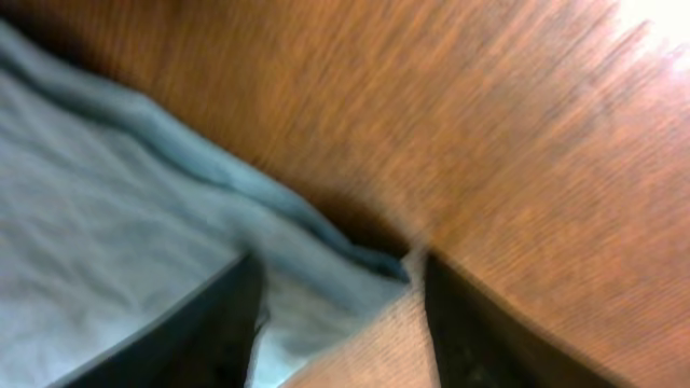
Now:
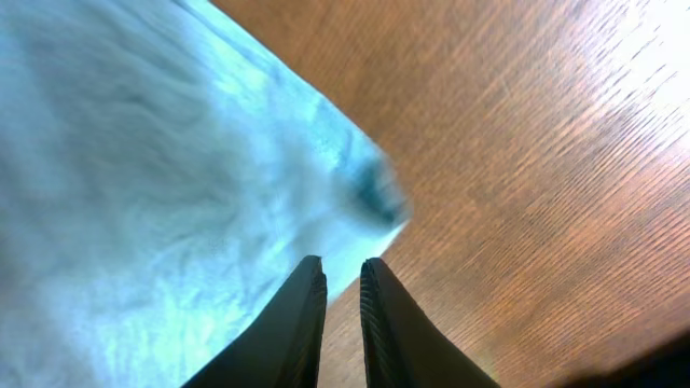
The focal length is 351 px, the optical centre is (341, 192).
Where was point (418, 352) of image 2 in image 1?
on the gripper
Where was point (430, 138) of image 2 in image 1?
[439, 210]
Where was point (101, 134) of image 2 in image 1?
out of view
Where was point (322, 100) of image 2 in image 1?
[220, 152]
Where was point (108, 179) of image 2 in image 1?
out of view
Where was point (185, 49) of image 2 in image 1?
out of view
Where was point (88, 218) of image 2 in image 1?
out of view
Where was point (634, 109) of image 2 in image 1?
out of view
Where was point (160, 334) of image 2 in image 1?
out of view
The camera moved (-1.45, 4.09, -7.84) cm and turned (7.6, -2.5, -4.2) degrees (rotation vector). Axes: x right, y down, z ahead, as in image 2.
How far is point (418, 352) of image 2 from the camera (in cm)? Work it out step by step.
Match in image 1: it moves with the camera, so can't triangulate
Depth by eye ≈ 5.3 cm
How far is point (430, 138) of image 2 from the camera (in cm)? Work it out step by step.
Match in image 1: (439, 210)
Lens distortion: small
With the camera's turn undone = (439, 210) rotated by (-7.6, 2.5, 4.2) degrees = (454, 266)
Shift in y = 266 - 138 = 128 px
Pixels from centre = 266 - 192 = 74 px
Depth = (focal length · move down - pixels from centre · move ahead) / shift = (351 · 4.09 - 74 · (-7.84)) / 128 = (1435.59 - (-580.16)) / 128 = 2015.75 / 128 = 15.7 cm
